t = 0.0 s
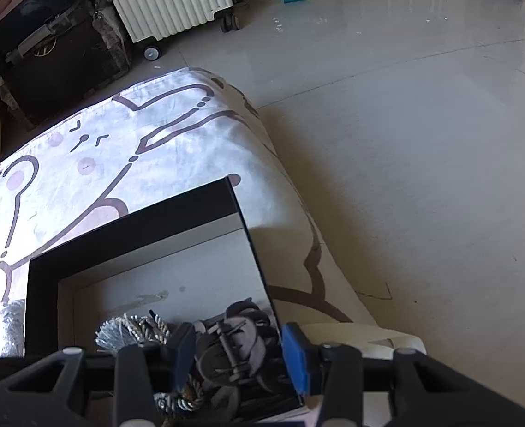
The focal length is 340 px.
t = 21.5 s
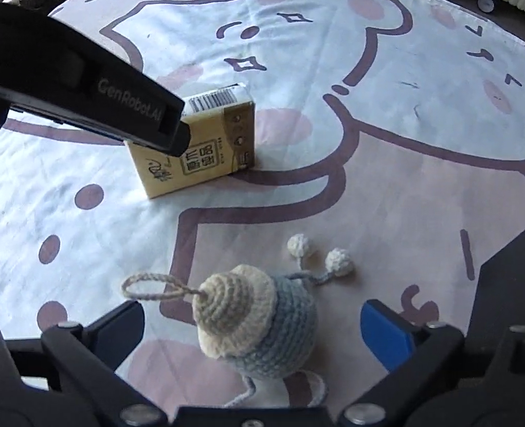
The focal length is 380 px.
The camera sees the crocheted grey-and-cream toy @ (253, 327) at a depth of 14.7 cm.
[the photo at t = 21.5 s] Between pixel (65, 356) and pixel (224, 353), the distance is 8.8 cm.
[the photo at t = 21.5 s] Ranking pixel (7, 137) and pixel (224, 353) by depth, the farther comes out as pixel (7, 137).
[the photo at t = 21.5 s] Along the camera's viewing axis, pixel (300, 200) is 23.7 cm out.
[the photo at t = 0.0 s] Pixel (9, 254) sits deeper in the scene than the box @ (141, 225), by 9.6 cm.
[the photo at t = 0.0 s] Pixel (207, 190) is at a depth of 26.5 cm.
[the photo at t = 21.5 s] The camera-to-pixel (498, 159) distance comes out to 26.9 cm.
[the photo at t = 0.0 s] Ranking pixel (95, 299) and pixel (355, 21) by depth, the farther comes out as pixel (355, 21).
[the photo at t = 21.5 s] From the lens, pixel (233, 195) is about 23.6 cm away.
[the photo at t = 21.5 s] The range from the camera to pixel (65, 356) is 7.0 cm.
